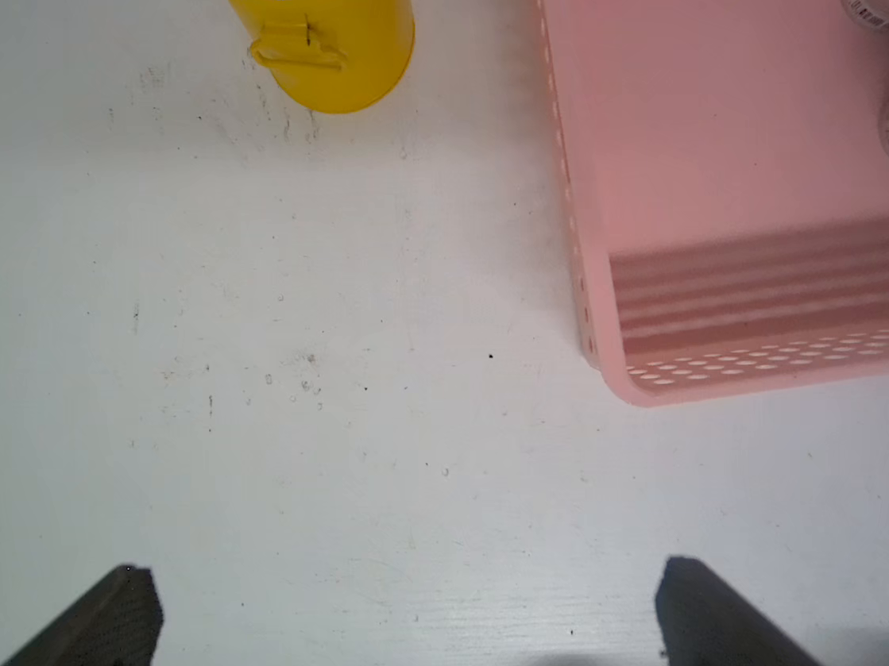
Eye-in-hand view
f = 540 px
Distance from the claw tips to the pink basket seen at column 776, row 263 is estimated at 294 millimeters.
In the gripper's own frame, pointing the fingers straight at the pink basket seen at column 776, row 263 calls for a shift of 204 millimeters to the right and 37 millimeters down.
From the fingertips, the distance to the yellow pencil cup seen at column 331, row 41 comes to 210 millimeters.
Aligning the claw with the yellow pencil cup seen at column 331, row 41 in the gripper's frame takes 35 millimeters to the left and 71 millimeters up.
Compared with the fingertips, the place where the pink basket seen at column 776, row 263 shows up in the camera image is higher.
